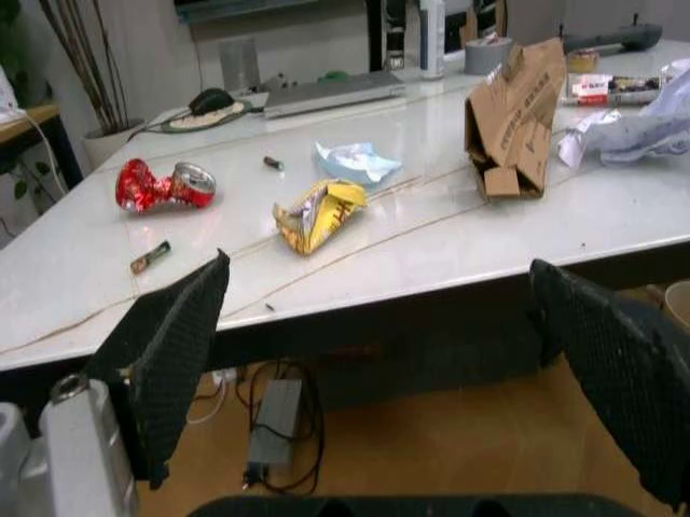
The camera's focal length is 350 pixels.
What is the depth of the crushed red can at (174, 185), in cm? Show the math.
Physical span ≈ 12.3 cm
Edge pixels: (116, 185), (215, 185)
Apparent span = 215 - 116 = 99 px
Depth = focal length · physical span / apparent span = 350 · 12.3 / 99 = 43.5 cm
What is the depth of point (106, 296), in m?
0.338
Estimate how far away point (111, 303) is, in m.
0.329
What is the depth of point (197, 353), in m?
0.095
